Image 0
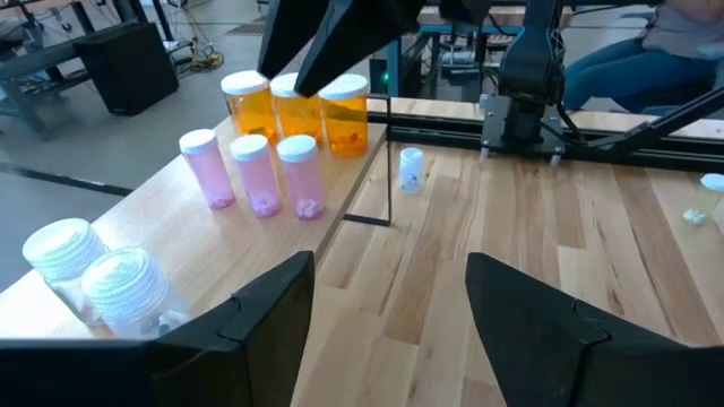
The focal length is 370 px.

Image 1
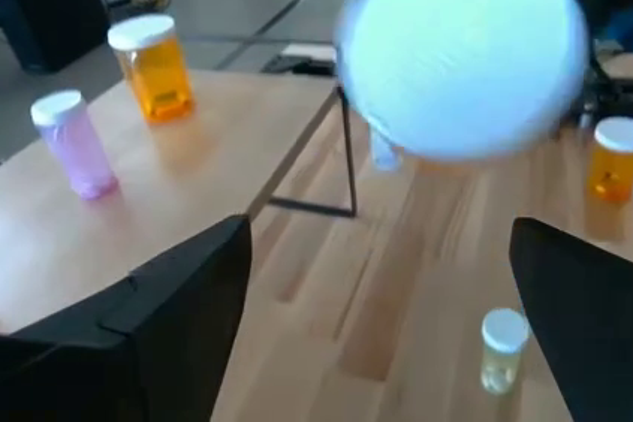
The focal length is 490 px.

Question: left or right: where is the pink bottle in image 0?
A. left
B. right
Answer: A

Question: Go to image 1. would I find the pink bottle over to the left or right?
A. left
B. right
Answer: A

